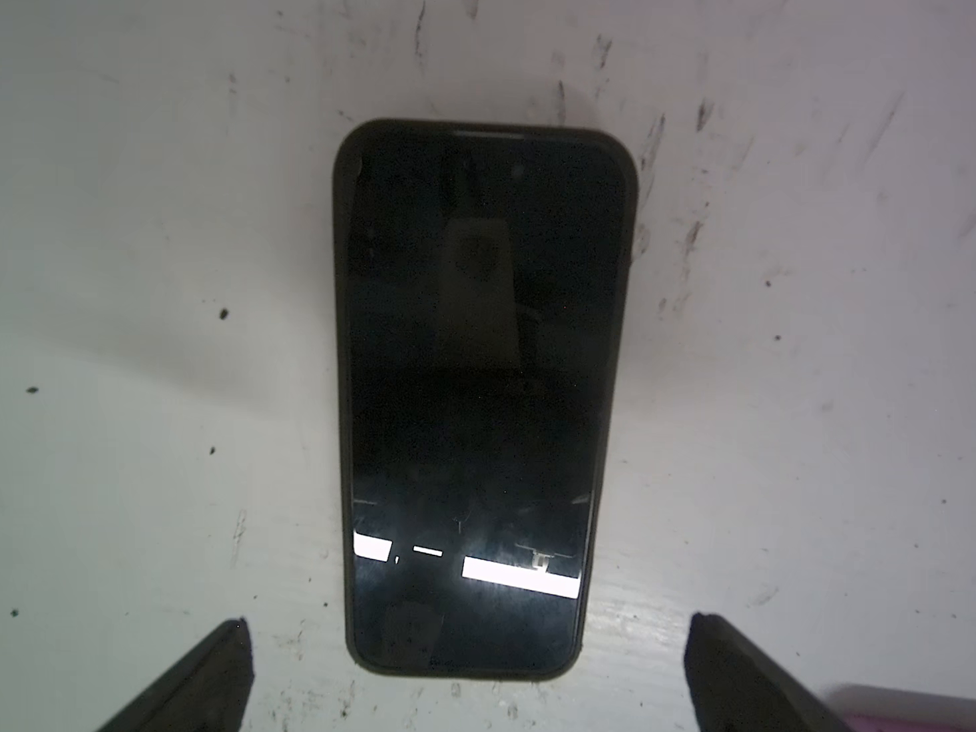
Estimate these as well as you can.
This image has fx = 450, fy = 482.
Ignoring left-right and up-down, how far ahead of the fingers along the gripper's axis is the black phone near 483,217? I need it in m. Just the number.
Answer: 0.056
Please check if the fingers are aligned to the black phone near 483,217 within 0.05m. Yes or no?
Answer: no
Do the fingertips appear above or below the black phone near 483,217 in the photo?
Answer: below
